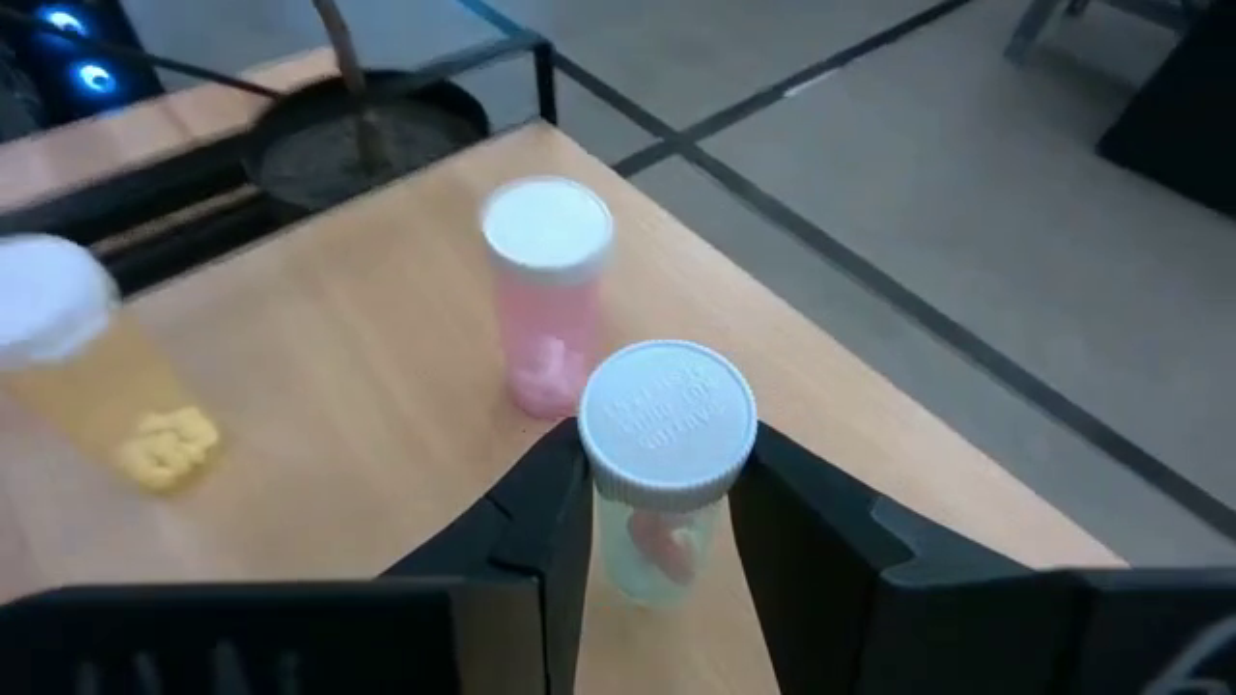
To crop this photo so the yellowish bottle at [87, 373] stays in but the white cap at [667, 404] is cut off, which side should I trim from, right or left?
A) right
B) left
Answer: A
A box must be placed so both the yellowish bottle at [87, 373] and the white cap at [667, 404] are to its left in the image. Which one should it sit just beside, the white cap at [667, 404] or the yellowish bottle at [87, 373]?
A) the yellowish bottle
B) the white cap
Answer: B
Printing this photo line by line beginning at the top, would the white cap at [667, 404] start printing later than the pink bottle at [547, 222]?
A) no
B) yes
Answer: B
